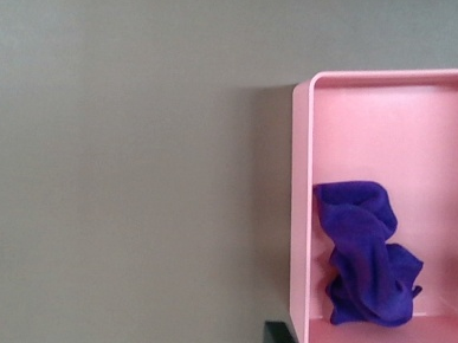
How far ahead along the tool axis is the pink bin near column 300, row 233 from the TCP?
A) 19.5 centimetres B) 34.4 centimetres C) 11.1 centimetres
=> B
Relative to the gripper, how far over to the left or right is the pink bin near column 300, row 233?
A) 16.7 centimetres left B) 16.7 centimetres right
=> B
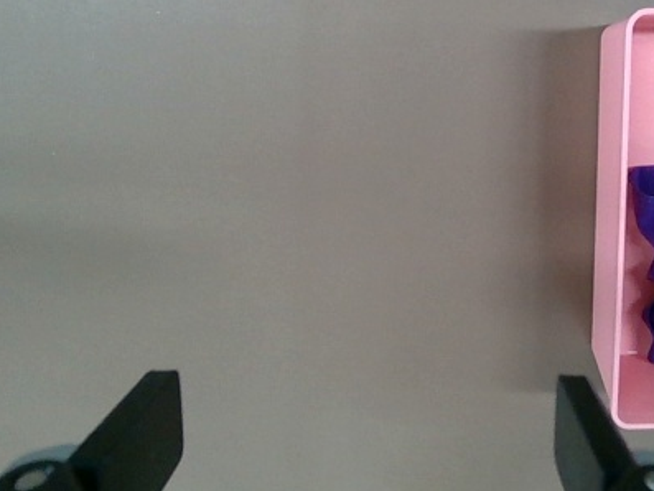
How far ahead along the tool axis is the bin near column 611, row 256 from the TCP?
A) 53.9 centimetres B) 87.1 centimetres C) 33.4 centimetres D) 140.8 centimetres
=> C
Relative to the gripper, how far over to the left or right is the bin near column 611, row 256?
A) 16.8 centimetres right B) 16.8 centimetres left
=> A
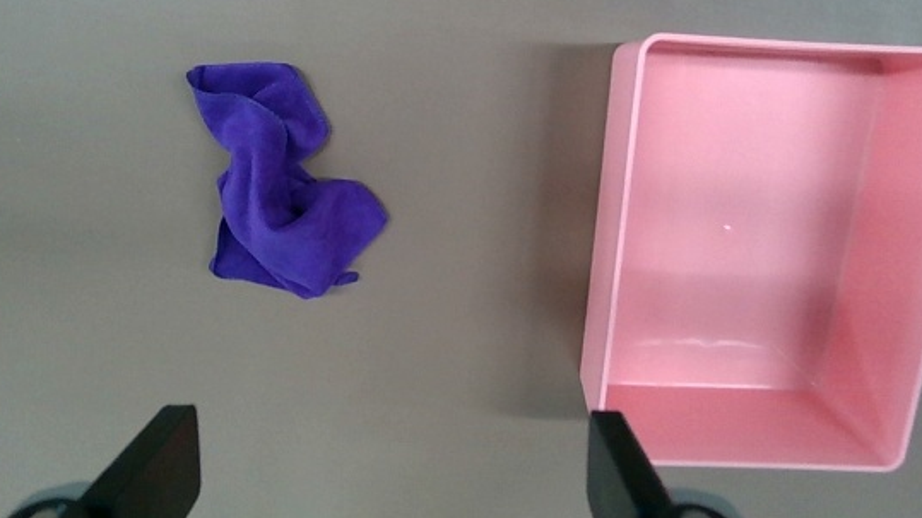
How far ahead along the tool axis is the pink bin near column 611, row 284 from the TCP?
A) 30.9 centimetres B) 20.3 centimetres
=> A
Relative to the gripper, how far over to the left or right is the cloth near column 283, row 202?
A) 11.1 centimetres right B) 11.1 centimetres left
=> B
